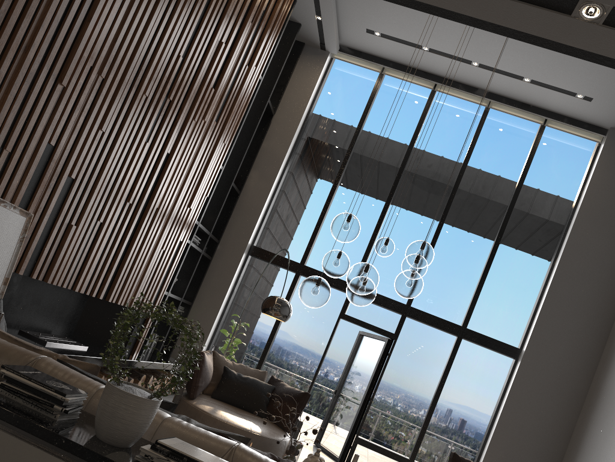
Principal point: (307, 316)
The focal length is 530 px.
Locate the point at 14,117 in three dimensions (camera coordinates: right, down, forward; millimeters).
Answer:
(-1878, -1276, 3365)

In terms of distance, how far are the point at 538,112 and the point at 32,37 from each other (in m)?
6.94

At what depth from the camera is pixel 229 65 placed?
575 centimetres

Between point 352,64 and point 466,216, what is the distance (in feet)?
9.87

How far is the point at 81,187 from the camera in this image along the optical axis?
13.9ft

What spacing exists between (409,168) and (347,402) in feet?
12.2

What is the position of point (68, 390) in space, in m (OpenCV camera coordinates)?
(-0.92, 0.28, 2.03)

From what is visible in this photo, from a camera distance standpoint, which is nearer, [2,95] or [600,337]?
[2,95]

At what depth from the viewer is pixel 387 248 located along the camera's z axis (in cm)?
434

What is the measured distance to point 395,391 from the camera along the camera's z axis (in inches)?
304

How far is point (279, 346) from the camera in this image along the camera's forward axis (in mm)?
7999

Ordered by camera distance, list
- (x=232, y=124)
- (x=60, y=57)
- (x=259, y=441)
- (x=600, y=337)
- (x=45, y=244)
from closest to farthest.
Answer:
(x=60, y=57)
(x=45, y=244)
(x=259, y=441)
(x=232, y=124)
(x=600, y=337)

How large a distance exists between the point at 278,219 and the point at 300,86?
208 cm

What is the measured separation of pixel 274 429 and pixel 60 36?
3943 mm

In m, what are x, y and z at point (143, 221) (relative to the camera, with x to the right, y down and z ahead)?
(-1.66, -0.97, 5.32)

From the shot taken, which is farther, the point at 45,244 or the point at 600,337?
the point at 600,337

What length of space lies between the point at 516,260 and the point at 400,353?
7.18 feet

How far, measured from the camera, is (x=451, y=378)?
301 inches

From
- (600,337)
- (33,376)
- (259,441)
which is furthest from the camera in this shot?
(600,337)

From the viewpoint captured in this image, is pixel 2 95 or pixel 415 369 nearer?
pixel 2 95

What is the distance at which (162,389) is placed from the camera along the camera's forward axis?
6.43ft

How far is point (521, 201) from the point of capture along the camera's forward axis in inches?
308

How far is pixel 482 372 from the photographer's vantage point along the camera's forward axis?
24.9 feet
